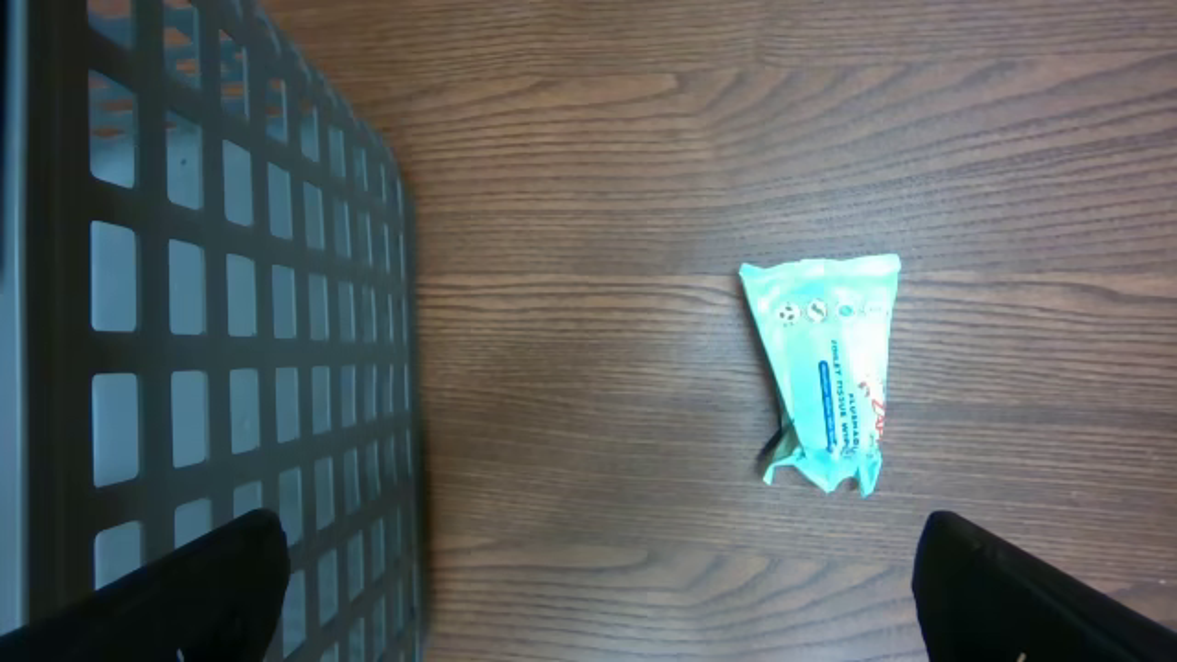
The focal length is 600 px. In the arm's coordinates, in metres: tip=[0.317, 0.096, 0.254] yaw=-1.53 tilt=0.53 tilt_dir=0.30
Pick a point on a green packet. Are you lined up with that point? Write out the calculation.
Green packet: pixel (819, 300)
Going straight down, the gripper lands at: (654, 416)
Gap right in the picture ≈ 0.090 m
Gap up in the picture ≈ 0.066 m
Picture right, in the arm's axes = (cos(yaw), sin(yaw)) = (cos(-1.53), sin(-1.53)) = (0.041, -0.999)
Picture up, in the arm's axes = (-sin(yaw), cos(yaw)) = (0.999, 0.041)
Move = gap right · picture right + gap up · picture up = 0.090 · (0.041, -0.999) + 0.066 · (0.999, 0.041) = (0.070, -0.087) m
New position = tip + move = (0.317, 0.096) + (0.070, -0.087) = (0.387, 0.009) m
Distance to move = √(0.070² + (-0.087)²) = 0.112 m
Lined up (within 0.02 m)? 0.112 ≥ 0.02, so no
